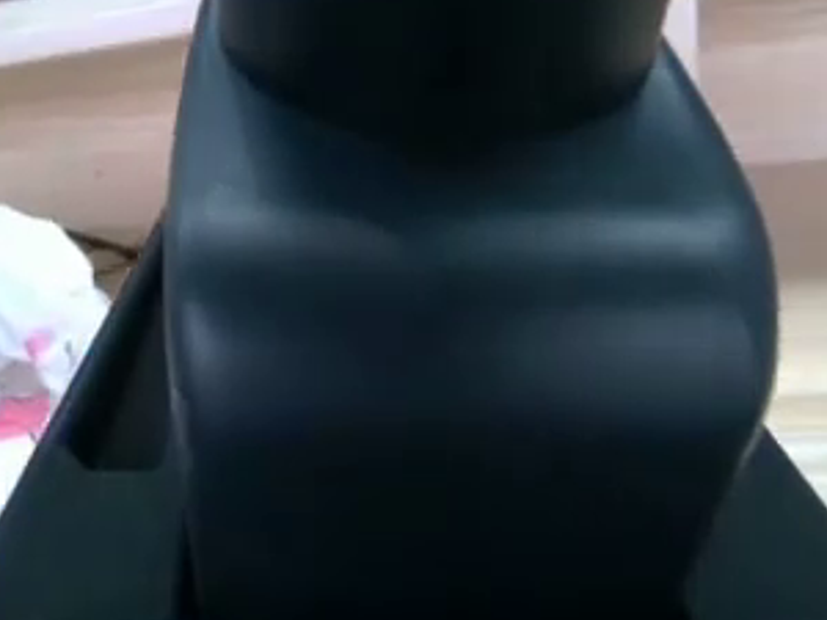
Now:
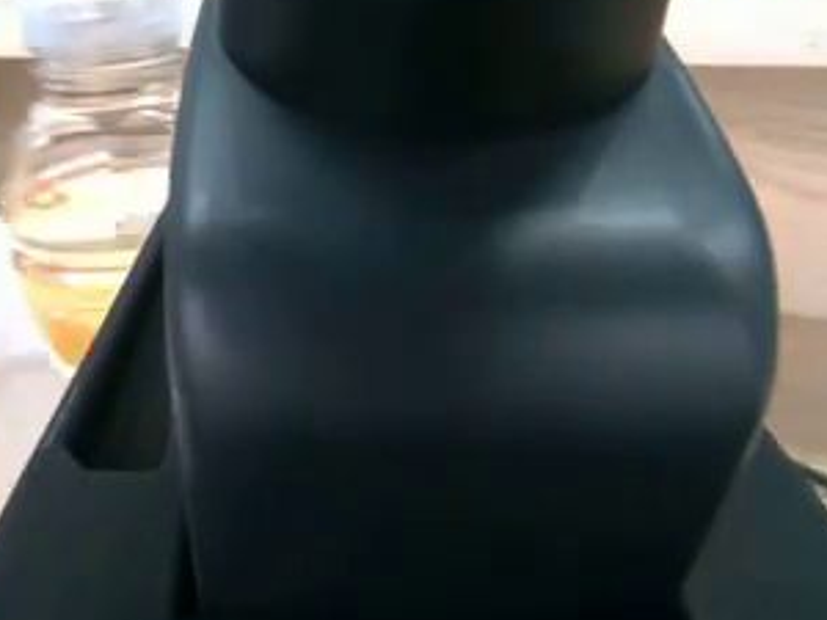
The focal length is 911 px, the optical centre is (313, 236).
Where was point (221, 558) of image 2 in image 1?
on the gripper
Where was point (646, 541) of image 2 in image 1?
on the gripper
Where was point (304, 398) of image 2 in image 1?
on the gripper
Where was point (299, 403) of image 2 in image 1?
on the gripper
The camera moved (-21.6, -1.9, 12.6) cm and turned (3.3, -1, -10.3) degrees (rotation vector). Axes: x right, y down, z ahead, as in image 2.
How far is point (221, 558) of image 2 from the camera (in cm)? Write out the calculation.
Same point in image 1: it moves with the camera, so can't triangulate
Depth ≈ 6.2 cm
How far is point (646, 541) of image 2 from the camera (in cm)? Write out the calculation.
Same point in image 1: it moves with the camera, so can't triangulate
Depth ≈ 6.1 cm
